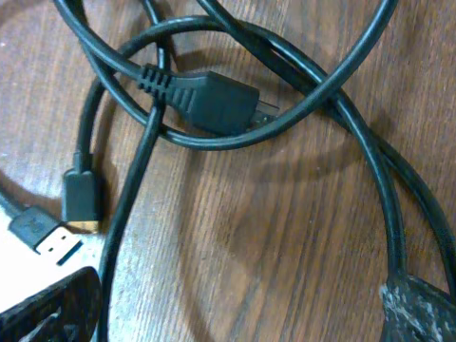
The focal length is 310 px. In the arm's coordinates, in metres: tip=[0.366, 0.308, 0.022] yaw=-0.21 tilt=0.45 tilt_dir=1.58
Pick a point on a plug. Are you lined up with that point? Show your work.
Plug: at (215, 101)
Where the gripper would land: (251, 256)
Offset right in the picture ≈ -0.012 m
Offset up in the picture ≈ 0.059 m
Picture right, in the arm's axes = (cos(yaw), sin(yaw)) = (cos(-0.21), sin(-0.21)) = (0.978, -0.208)
Picture up, in the arm's axes = (-sin(yaw), cos(yaw)) = (0.208, 0.978)
Move = offset right × picture right + offset up × picture up = -0.012 × (0.978, -0.208) + 0.059 × (0.208, 0.978) = (0.001, 0.060) m
Goal = tip + move = (0.366, 0.308) + (0.001, 0.060) = (0.367, 0.368) m
Distance to move = √(0.001² + 0.060²) = 0.060 m
Lined up (within 0.02 m)? 0.060 ≥ 0.02, so no
